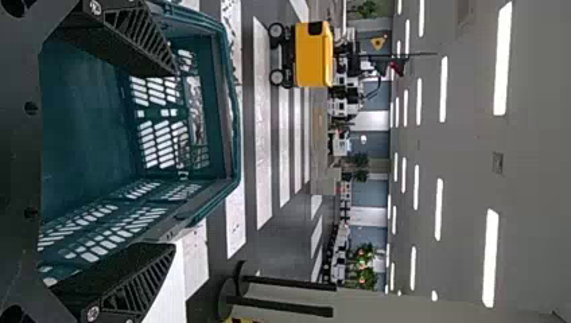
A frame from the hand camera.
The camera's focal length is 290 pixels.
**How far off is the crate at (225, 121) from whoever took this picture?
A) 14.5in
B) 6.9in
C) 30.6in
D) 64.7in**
A

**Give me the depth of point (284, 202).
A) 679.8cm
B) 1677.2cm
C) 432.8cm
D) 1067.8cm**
C

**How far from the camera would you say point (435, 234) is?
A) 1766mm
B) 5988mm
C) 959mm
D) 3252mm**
B

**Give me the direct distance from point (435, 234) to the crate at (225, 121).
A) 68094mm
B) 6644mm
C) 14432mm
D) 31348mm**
B

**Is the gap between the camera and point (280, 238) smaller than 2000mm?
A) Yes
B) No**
B

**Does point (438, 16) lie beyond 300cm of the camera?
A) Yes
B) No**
A

